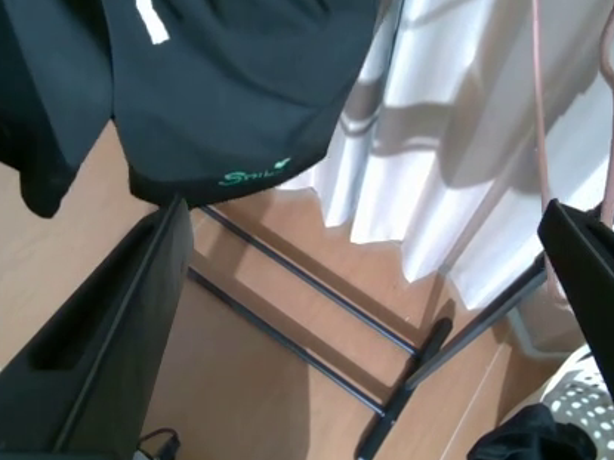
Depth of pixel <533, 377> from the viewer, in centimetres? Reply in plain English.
Seen from the camera, pixel <533, 377> lies at a depth of 114.1 cm.

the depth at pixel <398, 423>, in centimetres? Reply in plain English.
Pixel <398, 423> appears at a camera distance of 109.4 cm.

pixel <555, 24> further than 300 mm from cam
yep

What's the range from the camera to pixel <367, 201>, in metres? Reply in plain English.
The camera is separated from pixel <367, 201> by 1.063 m.

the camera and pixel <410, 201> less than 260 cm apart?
yep

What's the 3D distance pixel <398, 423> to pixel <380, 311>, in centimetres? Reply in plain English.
From pixel <398, 423> to pixel <380, 311> it is 27.2 cm.

